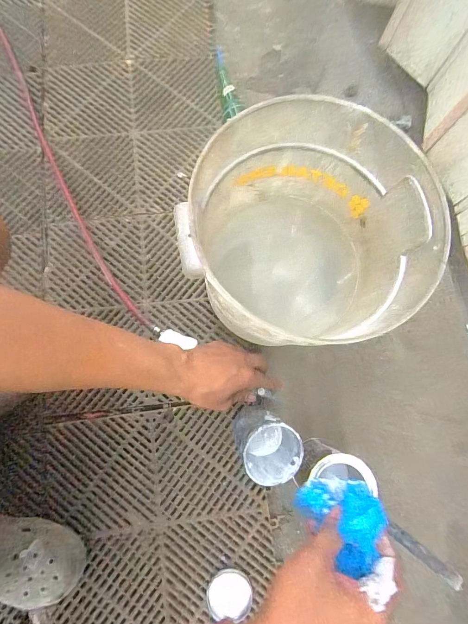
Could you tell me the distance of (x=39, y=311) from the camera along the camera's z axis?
0.274 meters

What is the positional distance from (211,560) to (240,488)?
129mm

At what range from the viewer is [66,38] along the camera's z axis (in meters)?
0.758

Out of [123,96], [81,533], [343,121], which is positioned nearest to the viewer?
[343,121]

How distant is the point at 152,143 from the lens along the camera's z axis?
2.333ft

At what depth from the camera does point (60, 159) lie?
2.292ft

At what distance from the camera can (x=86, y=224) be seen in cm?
67.9

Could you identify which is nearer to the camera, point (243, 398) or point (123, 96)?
point (243, 398)

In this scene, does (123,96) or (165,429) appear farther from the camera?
(123,96)

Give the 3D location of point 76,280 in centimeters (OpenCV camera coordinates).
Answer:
(-32.4, -6.5, 65.2)

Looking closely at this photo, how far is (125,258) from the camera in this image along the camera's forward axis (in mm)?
666

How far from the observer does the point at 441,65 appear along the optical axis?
643mm

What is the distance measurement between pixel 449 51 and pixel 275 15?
0.451 metres

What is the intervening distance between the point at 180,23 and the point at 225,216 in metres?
0.594

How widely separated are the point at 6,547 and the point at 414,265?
74.2 centimetres

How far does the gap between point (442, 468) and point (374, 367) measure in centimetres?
22.0

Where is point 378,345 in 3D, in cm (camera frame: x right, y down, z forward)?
(30.1, 7.0, 65.7)

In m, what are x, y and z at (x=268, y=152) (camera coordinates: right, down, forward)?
(0.051, -0.238, 0.471)

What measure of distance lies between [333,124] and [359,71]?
51.3 centimetres

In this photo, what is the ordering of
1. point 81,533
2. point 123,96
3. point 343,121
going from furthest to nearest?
point 123,96 → point 81,533 → point 343,121

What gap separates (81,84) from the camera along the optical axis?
74.1 cm

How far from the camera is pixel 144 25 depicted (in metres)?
0.771

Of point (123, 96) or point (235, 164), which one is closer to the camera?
point (235, 164)
